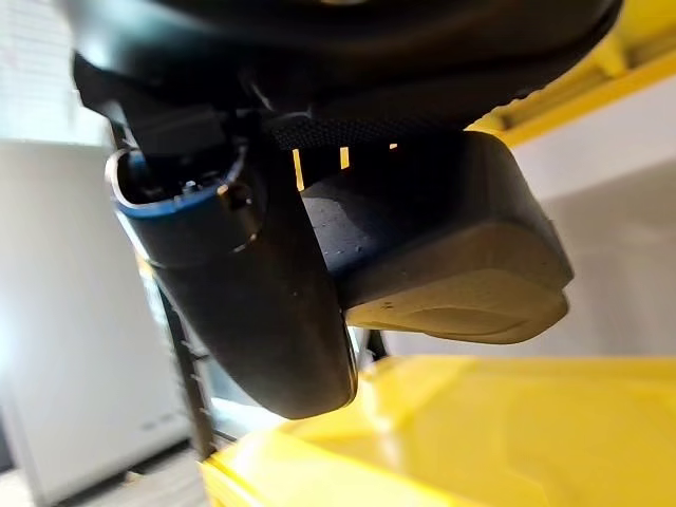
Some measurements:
1. Checking: how far is the spot at pixel (462, 40) from my camera right now?
(A) 10.3 cm (B) 2.1 cm (C) 4.7 cm
(C)
2. Which lies at a shorter distance from the camera: the spot at pixel (310, 349) or the spot at pixel (78, 15)?
(A) the spot at pixel (310, 349) (B) the spot at pixel (78, 15)
(B)
3. Find the distance between the spot at pixel (203, 285) and the camera.
(A) 1.3 cm (B) 0.6 cm (C) 5.9 cm (D) 2.8 cm
(C)
4. What depth would a depth sensor at the camera report for the spot at pixel (486, 30)?
(A) 19.2 cm (B) 7.4 cm (C) 4.6 cm (D) 11.9 cm
(C)
5. distance from camera to the spot at pixel (322, 235)?
(A) 14.7 cm (B) 8.8 cm
(B)
6. What's the camera depth reading for the spot at pixel (356, 241)?
(A) 8.2 cm (B) 3.9 cm
(A)
